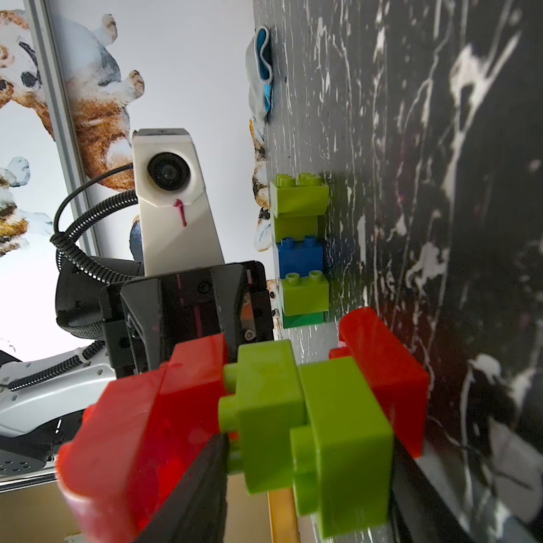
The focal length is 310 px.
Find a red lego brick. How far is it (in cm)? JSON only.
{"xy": [397, 378], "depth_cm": 8.2}
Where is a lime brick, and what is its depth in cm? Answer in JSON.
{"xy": [342, 445], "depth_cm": 6.6}
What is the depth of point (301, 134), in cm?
21.5
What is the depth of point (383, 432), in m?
0.068
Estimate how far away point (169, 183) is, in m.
0.168
